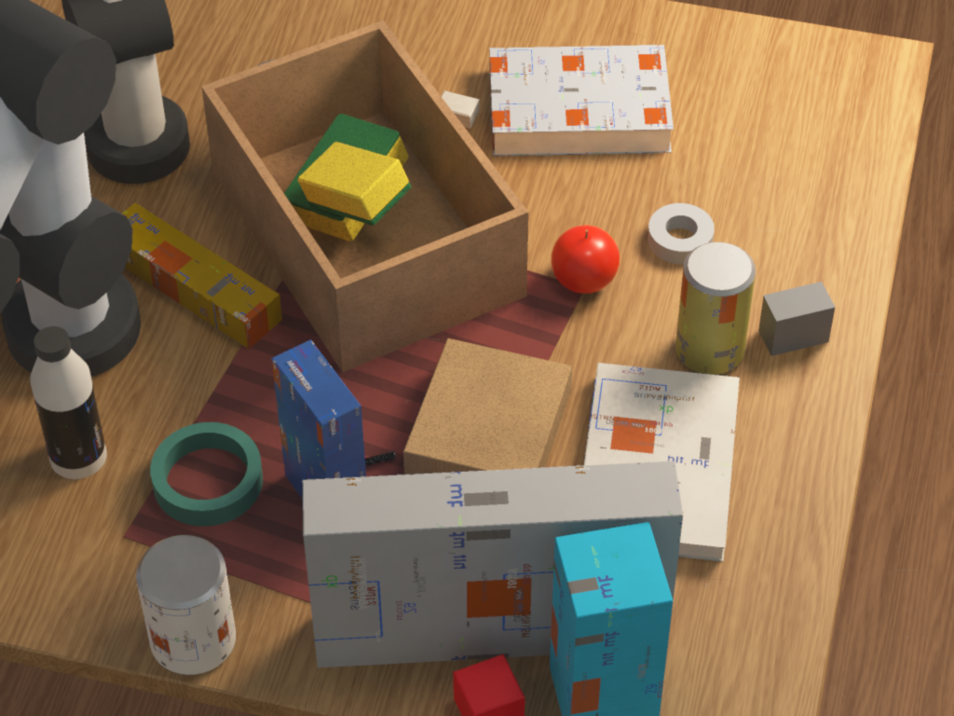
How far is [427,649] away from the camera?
75.97 inches

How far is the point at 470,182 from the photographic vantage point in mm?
2201

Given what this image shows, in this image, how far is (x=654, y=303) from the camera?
86.73 inches

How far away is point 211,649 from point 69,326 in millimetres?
378

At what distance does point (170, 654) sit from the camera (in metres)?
1.912

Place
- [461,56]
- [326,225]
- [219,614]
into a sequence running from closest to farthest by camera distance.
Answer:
[219,614]
[326,225]
[461,56]

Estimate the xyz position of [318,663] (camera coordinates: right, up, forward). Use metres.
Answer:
(-0.136, -0.261, 1.936)

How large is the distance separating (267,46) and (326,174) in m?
0.334

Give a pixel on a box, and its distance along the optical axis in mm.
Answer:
[200,279], 2171 mm

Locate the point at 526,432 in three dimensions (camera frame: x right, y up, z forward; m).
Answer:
(0.045, -0.067, 2.053)

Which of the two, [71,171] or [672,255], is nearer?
[71,171]

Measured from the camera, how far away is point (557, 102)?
233.1 centimetres

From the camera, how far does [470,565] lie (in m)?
1.836

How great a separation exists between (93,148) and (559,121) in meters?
0.473

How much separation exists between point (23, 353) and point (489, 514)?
558 millimetres

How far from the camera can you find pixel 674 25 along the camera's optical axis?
2455 mm

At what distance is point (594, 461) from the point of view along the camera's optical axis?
2055mm
